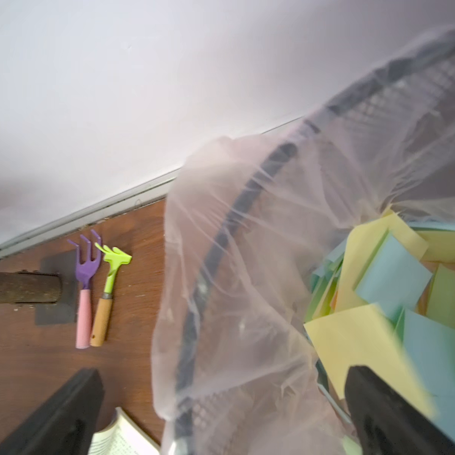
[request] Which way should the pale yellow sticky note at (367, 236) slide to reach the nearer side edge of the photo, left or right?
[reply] right
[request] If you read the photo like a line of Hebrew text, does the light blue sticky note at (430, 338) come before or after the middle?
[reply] before
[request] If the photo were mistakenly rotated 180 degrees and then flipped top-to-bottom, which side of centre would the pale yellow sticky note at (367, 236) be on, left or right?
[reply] left
